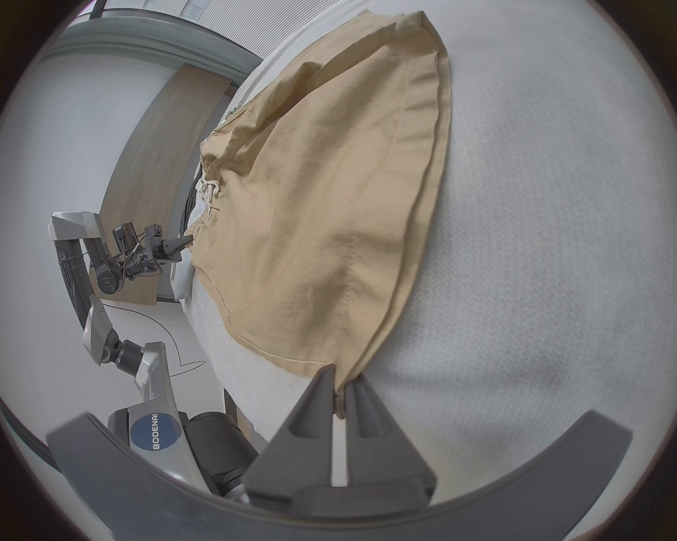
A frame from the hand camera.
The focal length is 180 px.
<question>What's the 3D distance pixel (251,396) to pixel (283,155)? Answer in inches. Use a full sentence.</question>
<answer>distance from pixel (251,396) to pixel (283,155) is roughly 8.9 in</answer>
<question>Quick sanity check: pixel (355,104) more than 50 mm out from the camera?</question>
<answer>Yep</answer>
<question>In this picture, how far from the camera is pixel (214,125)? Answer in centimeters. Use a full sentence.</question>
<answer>The camera is separated from pixel (214,125) by 79.2 cm.</answer>
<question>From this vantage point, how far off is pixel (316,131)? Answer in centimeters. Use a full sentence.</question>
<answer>Pixel (316,131) lies at roughly 9.5 cm from the camera.</answer>
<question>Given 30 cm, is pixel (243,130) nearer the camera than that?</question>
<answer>Yep</answer>
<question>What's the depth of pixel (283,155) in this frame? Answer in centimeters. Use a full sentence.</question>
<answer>The camera is separated from pixel (283,155) by 13.3 cm.</answer>
